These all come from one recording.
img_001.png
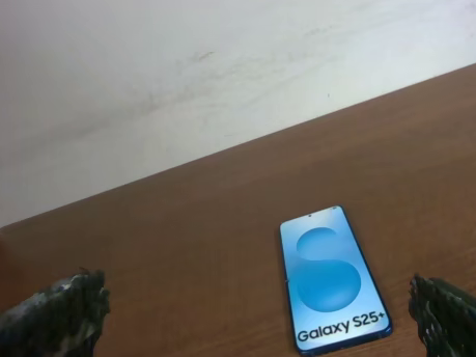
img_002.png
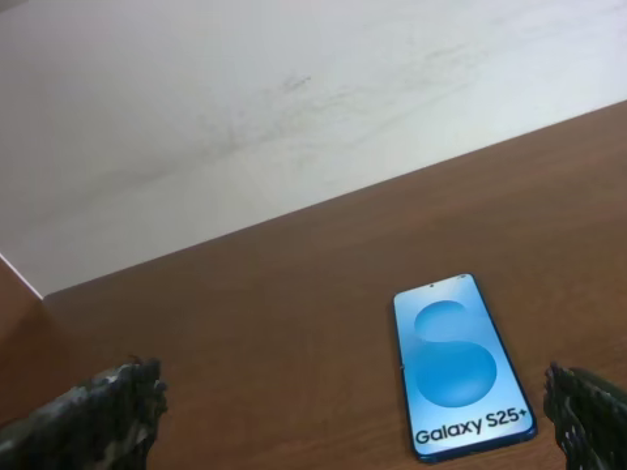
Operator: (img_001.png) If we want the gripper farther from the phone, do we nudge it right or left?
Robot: left
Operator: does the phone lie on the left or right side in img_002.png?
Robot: right
